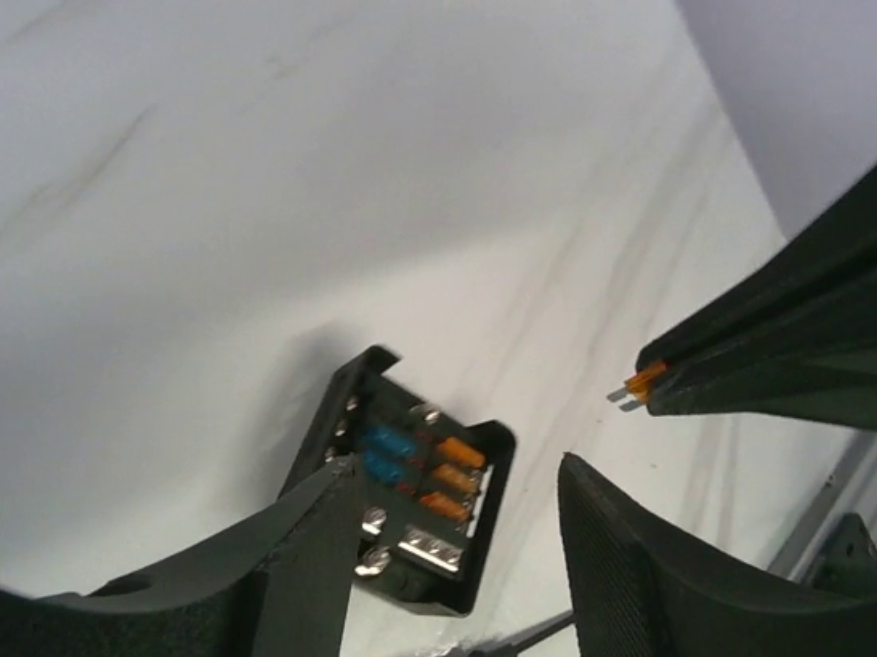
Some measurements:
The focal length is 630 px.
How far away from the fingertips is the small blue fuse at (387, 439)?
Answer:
10.9 centimetres
